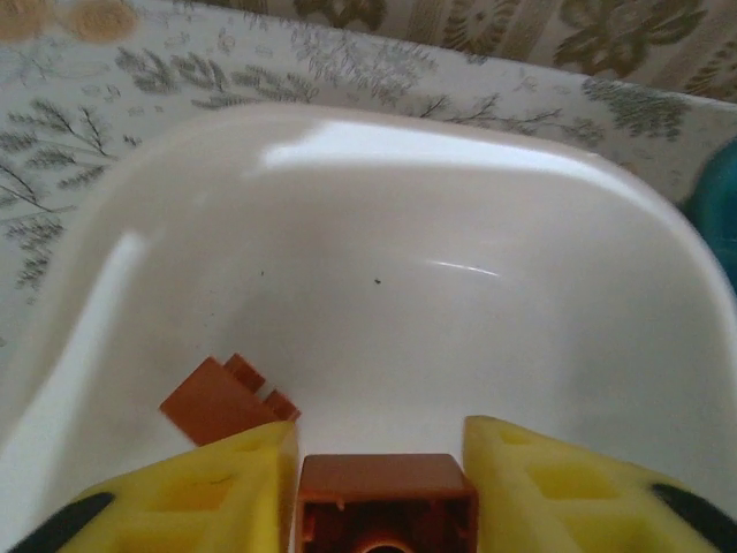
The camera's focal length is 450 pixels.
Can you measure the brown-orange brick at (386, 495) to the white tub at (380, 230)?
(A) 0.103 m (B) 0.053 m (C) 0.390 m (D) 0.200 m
A
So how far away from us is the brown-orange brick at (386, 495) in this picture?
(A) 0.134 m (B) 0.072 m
B
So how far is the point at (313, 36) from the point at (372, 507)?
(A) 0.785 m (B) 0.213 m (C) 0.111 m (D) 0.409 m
B
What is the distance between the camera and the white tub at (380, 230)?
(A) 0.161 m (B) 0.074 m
A
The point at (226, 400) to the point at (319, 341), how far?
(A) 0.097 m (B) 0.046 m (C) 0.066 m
B
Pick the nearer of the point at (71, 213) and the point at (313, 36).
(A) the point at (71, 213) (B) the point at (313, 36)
A
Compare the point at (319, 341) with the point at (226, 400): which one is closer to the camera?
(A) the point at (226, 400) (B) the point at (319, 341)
A
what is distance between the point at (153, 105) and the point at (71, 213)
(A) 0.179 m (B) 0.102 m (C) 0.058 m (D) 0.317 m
C
